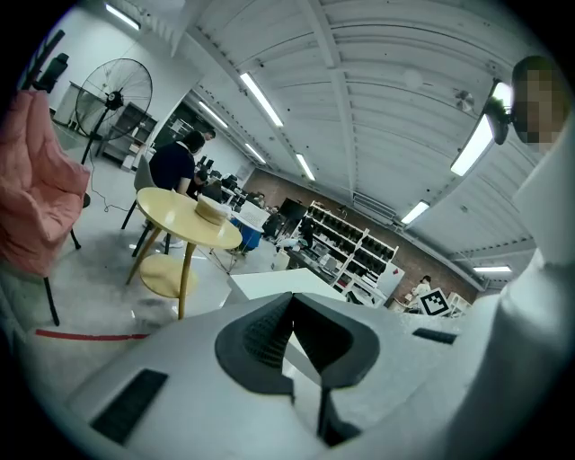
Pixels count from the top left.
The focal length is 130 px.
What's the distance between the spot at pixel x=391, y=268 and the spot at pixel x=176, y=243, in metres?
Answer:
4.5 m
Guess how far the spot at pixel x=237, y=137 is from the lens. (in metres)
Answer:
4.3 m
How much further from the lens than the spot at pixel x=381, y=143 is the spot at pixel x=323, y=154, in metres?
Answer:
1.4 m
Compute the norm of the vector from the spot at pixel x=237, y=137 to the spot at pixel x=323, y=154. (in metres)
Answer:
3.3 m
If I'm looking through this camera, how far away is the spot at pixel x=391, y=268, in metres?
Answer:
3.1 m
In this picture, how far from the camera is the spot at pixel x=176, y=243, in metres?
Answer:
1.3 m
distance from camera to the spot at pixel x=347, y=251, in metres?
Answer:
3.7 m
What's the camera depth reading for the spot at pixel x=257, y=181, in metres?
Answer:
5.7 m
